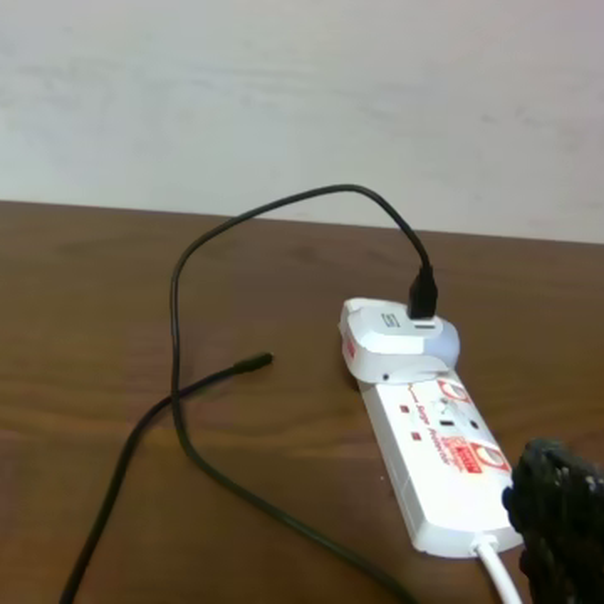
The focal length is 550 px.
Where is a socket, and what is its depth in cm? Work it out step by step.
Location: (433, 445)
Edge pixels: (389, 480), (496, 445)
Apparent size = √((496 - 389)² + (480 - 445)²) = 113 px
Actual size ≈ 6.2 cm
Depth = focal length · actual size / apparent size = 550 · 6.2 / 113 = 30.2 cm
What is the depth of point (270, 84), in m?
0.550
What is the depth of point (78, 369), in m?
0.378
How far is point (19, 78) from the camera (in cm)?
54.4
